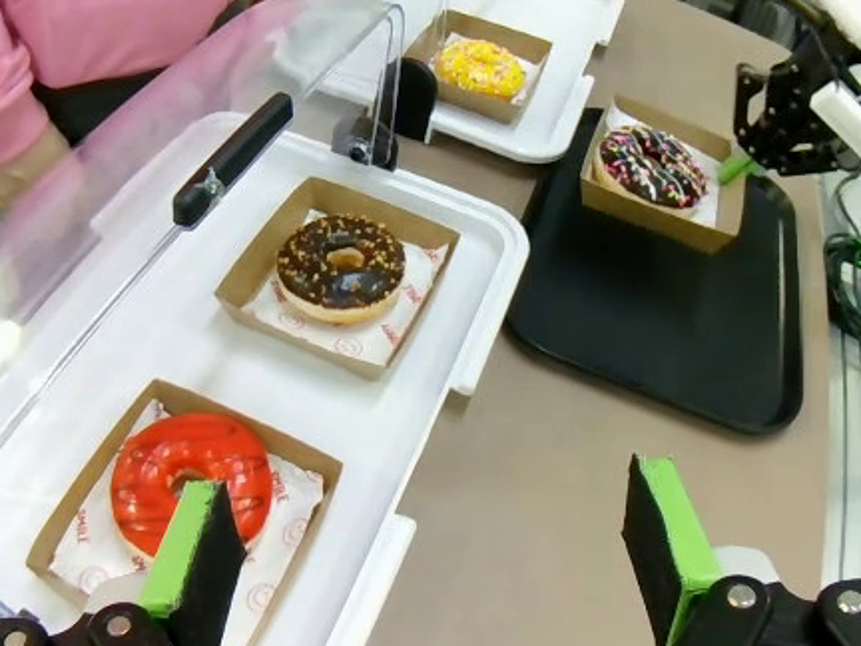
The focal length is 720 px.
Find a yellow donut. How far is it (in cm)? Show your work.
Location: (473, 64)
Edges: (440, 57), (525, 77)
Size in the image = sqrt((525 - 440)^2 + (77 - 57)^2) = 87 px
True size ≈ 9.0 cm
Depth = focal length * true size / size in the image = 720 * 9.0 / 87 = 74.5 cm
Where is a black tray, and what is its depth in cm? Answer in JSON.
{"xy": [676, 323], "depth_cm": 54.6}
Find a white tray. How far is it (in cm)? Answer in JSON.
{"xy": [166, 329], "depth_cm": 47.2}
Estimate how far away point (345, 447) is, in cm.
43.5
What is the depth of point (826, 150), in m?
0.503
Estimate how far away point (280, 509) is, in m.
0.397
